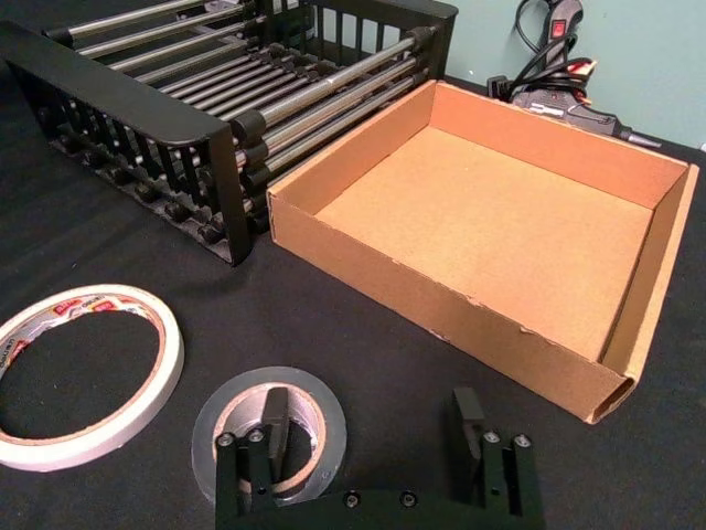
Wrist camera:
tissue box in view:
no
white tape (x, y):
(167, 346)
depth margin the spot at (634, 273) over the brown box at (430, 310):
4.8 centimetres
